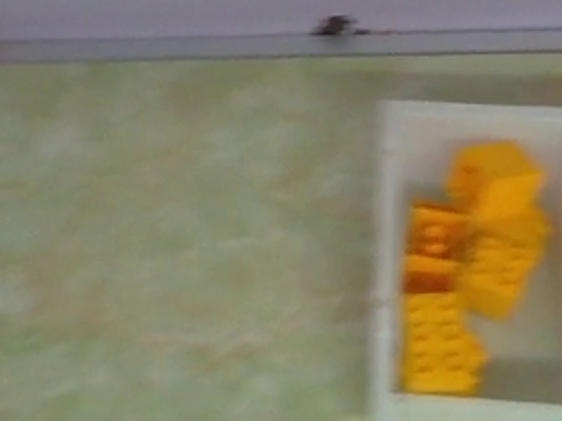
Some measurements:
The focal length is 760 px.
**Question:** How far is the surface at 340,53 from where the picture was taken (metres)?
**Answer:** approximately 0.573 metres

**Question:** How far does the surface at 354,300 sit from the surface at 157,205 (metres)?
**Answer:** approximately 0.145 metres

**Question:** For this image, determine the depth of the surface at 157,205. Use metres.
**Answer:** approximately 0.509 metres

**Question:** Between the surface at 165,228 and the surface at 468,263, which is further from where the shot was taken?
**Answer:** the surface at 165,228

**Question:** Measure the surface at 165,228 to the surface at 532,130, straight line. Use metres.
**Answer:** approximately 0.237 metres

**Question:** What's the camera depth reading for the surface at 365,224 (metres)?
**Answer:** approximately 0.493 metres

